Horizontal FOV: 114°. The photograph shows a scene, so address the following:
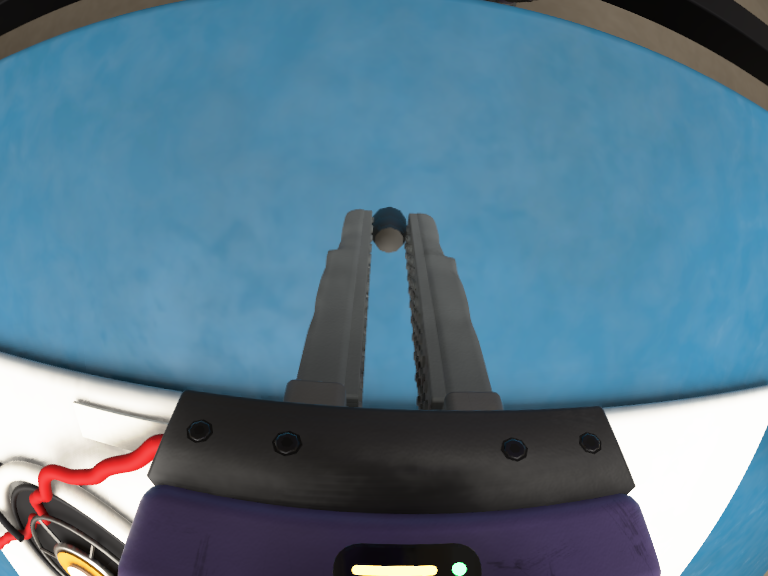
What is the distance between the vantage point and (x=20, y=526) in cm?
31.3

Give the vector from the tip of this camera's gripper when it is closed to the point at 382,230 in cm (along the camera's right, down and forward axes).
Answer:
(-0.3, 0.2, -0.9)

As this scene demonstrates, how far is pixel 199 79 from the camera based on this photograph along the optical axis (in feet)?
0.805

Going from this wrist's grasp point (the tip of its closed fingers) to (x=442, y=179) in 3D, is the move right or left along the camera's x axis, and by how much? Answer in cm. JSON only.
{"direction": "right", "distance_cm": 4.0}

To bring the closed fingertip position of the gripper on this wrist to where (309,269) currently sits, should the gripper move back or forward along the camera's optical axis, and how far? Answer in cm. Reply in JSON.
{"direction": "forward", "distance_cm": 11.6}

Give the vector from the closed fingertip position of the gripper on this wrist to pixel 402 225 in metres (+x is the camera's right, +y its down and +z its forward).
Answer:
(0.006, -0.001, -0.005)

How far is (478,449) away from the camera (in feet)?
0.188

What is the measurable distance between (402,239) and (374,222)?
0.050 feet

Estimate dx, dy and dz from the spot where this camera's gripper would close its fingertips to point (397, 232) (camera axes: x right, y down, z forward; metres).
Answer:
(0.003, 0.003, -0.009)

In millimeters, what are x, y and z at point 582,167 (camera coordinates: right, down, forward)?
(158, -96, 268)

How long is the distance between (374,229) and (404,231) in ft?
0.042

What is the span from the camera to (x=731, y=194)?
0.895ft

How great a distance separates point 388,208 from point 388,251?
21 mm

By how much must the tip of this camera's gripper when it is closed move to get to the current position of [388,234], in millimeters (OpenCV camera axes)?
(0, 4, -8)

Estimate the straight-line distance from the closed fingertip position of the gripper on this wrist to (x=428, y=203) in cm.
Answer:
11.7

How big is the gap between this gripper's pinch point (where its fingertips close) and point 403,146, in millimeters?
124

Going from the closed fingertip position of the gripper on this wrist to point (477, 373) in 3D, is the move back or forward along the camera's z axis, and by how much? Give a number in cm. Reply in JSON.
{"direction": "back", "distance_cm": 8.1}

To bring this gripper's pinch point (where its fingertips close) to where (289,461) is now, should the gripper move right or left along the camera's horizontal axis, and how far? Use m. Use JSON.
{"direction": "left", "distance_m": 0.017}

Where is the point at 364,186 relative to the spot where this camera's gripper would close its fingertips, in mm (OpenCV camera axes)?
(-16, -47, 103)

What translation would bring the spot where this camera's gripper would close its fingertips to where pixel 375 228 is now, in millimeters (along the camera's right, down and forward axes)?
(-6, 1, -6)
